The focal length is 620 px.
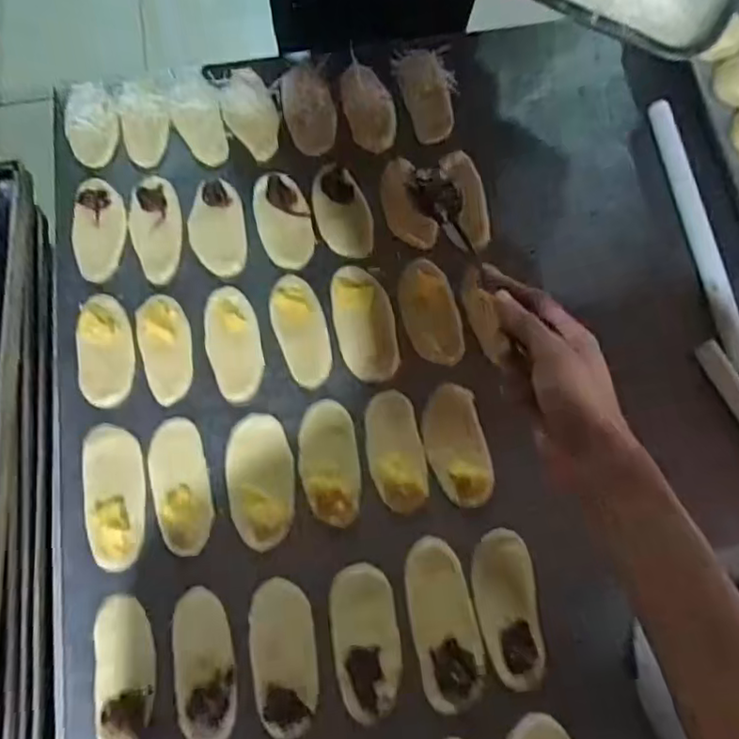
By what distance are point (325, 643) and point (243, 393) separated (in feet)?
0.757

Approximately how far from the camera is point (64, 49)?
1689 mm

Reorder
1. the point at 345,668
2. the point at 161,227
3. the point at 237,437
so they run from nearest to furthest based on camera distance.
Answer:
the point at 345,668 → the point at 237,437 → the point at 161,227

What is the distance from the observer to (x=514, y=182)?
2.123 ft

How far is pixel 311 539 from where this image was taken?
0.545 m

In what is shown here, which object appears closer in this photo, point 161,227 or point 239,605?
point 239,605

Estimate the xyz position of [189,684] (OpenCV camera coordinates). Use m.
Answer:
(-0.146, 0.256, 0.501)

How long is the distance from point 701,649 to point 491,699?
23.1 cm

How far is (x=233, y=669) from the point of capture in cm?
50.7

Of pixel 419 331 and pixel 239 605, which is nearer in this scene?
pixel 239 605

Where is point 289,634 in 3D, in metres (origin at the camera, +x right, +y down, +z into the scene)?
(-0.068, 0.222, 0.519)

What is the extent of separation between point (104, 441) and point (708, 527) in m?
0.544

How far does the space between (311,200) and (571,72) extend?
0.321m

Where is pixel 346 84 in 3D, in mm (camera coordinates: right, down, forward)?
(-25, -308, 668)

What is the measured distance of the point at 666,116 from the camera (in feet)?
2.097

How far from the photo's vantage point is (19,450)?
0.546 m

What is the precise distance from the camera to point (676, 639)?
0.337 metres

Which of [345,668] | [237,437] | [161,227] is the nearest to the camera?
[345,668]

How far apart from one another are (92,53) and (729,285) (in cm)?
173.5

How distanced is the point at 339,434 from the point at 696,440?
32.6 centimetres

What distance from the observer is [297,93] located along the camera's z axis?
26.15 inches

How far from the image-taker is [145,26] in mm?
1674

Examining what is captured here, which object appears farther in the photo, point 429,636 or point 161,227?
point 161,227
